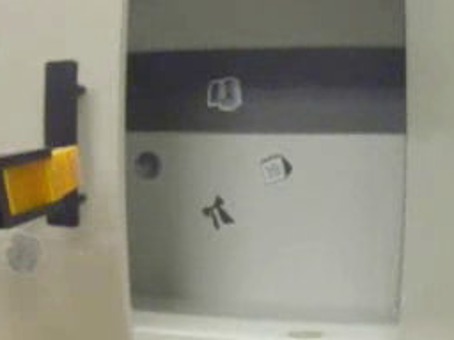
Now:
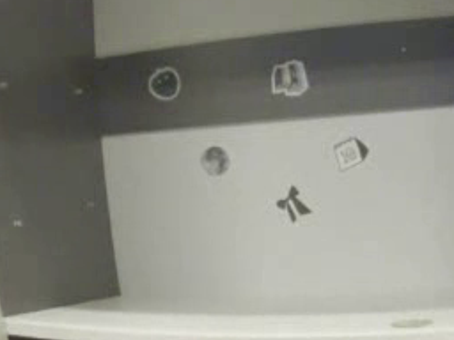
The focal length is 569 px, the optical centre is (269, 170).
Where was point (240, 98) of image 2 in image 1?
[176, 108]
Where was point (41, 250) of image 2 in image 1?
out of view
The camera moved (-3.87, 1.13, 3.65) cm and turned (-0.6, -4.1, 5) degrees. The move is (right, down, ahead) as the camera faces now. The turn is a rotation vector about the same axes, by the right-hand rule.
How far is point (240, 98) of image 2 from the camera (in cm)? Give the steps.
Match in image 1: (176, 108)
Lens distortion: too large to triangulate
Depth ≈ 68.3 cm
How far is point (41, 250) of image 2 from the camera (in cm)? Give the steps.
Match in image 1: out of view, so can't triangulate
Depth ≈ 57.6 cm
